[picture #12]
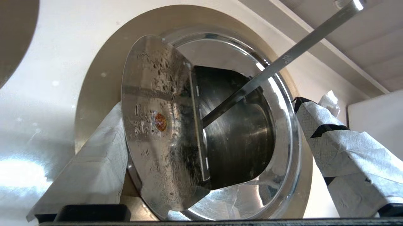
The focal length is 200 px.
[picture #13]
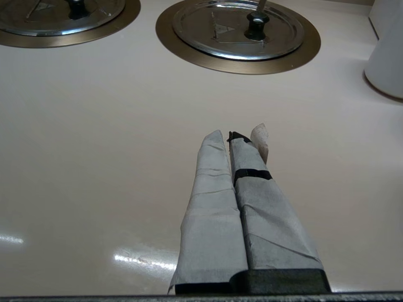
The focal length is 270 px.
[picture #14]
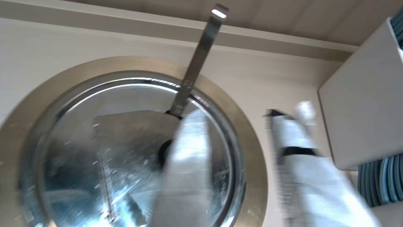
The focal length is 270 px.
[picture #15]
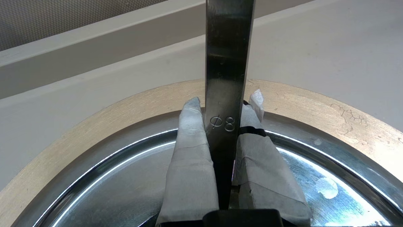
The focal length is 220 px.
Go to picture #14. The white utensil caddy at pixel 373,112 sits 33 cm from the camera.
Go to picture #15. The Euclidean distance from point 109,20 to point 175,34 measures 5 cm.
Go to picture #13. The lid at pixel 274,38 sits 47 cm from the camera.
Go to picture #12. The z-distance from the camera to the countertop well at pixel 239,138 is 23 cm.
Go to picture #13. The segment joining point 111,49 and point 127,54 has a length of 3 cm.
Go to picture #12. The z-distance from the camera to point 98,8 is 18 cm.
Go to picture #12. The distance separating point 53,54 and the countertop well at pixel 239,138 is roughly 19 cm.
